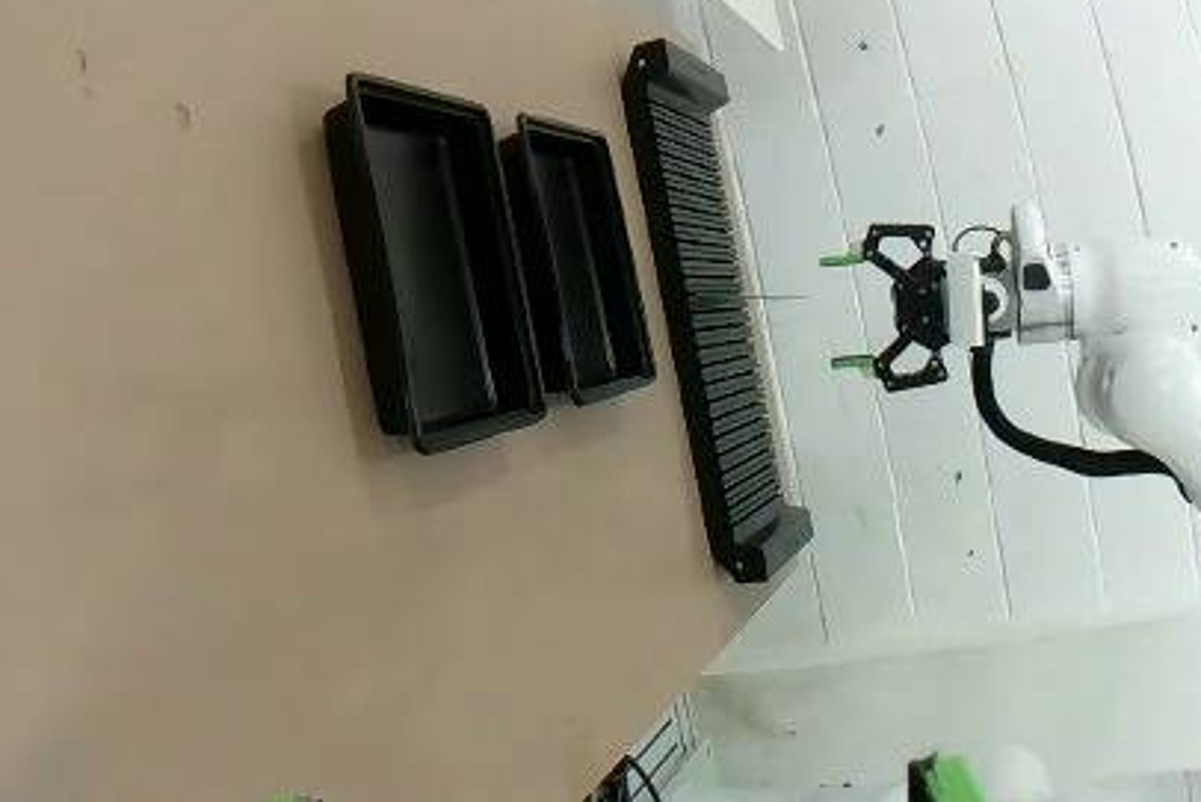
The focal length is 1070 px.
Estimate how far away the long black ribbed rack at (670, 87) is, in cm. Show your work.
Real size ~ 47.2 cm
Edges: (664, 42), (768, 579)
Size in the image = sqrt((768 - 664)**2 + (579 - 42)**2) = 547 px
Depth = focal length * real size / size in the image = 1070 * 47.2 / 547 = 92.3 cm
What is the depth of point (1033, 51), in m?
1.81
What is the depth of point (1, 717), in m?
0.30
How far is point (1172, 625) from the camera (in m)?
1.86
